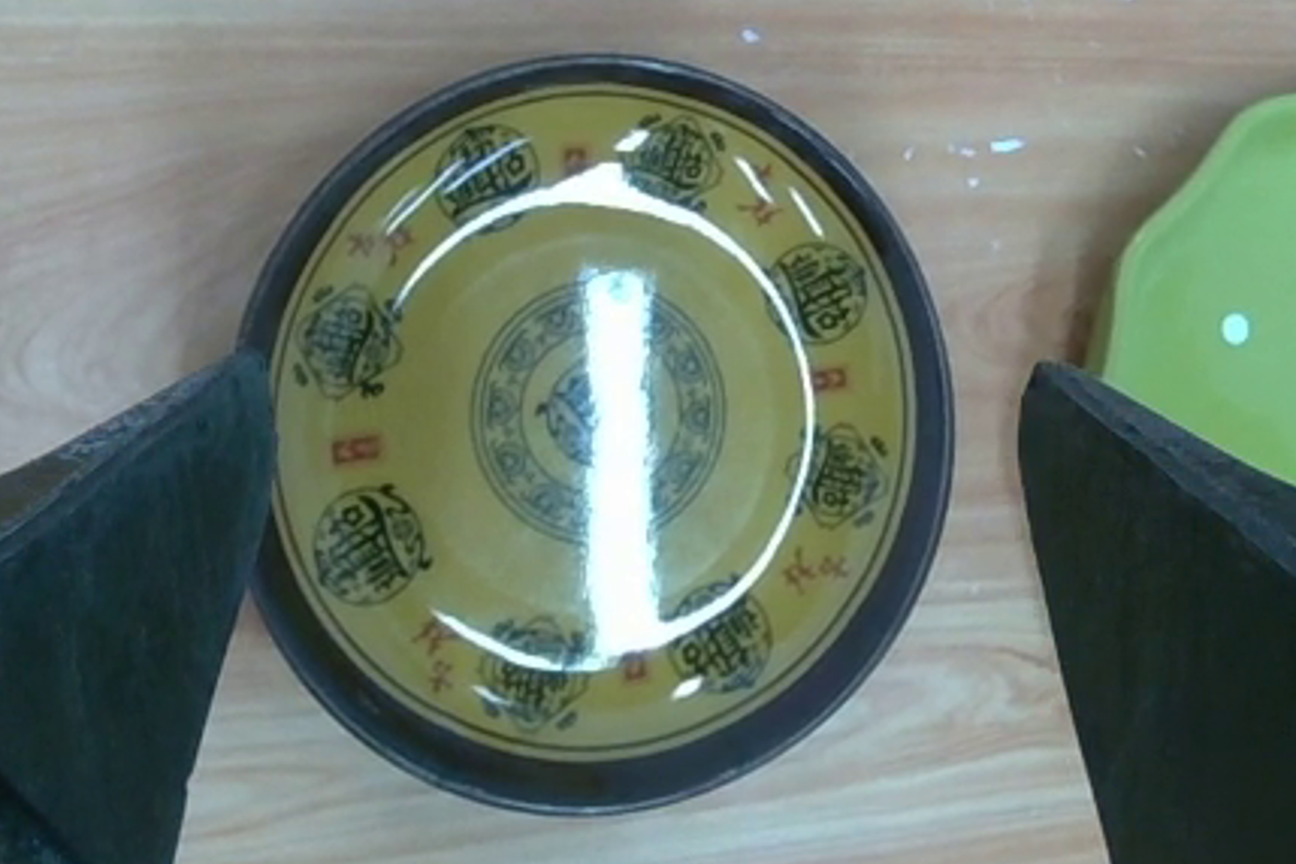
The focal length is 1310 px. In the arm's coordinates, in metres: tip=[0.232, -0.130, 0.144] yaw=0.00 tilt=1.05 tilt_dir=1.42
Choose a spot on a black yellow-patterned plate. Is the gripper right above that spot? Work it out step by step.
Black yellow-patterned plate: at (593, 324)
Spot straight below the gripper: (486, 402)
Error right in the image ≈ 0.022 m
Error up in the image ≈ 0.017 m
Image right, in the arm's axes = (cos(yaw), sin(yaw)) = (cos(0.00), sin(0.00)) = (1.000, 0.000)
Image up, in the arm's axes = (-sin(yaw), cos(yaw)) = (0.000, 1.000)
Move = error right * image right + error up * image up = 0.022 * (1.000, 0.000) + 0.017 * (0.000, 1.000) = (0.022, 0.017) m
Goal = tip + move = (0.232, -0.130) + (0.022, 0.017) = (0.254, -0.113) m
Length of the move = sqrt(0.022^2 + 0.017^2) = 0.028 m
Lined up (within 0.02 m)? 0.028 >= 0.02, so no
